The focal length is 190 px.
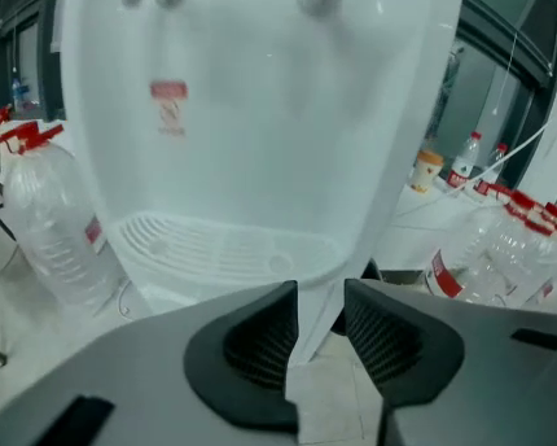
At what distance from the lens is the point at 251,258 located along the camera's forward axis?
7.37 inches

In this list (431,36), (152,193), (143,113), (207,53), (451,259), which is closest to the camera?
(431,36)

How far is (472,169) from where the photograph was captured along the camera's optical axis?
0.411 meters

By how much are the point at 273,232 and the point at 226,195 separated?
6.3 centimetres

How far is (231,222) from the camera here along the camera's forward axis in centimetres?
21.4

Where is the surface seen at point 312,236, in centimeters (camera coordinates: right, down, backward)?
(3.6, 1.5, -20.7)

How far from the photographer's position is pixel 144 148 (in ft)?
0.544

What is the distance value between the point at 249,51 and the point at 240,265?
177 millimetres

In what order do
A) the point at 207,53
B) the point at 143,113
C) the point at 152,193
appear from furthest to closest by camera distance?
the point at 152,193 → the point at 143,113 → the point at 207,53

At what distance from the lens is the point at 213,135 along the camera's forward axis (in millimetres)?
157

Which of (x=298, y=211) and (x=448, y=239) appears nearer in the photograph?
(x=298, y=211)

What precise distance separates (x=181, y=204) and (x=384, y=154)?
20.3 centimetres

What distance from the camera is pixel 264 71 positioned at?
120mm

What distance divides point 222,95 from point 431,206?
60.4 cm

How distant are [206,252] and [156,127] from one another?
0.123 meters

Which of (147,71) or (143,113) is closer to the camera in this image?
(147,71)

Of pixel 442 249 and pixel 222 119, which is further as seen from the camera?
pixel 442 249

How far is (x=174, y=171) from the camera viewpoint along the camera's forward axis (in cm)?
18.3

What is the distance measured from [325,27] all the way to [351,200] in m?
0.145

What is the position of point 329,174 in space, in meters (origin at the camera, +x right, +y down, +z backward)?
(0.045, -0.043, -0.167)

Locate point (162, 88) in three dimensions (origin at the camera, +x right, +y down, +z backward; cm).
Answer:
(-10.1, -10.5, -13.1)

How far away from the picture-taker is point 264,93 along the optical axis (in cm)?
13.1

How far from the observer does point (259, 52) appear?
11.1 centimetres
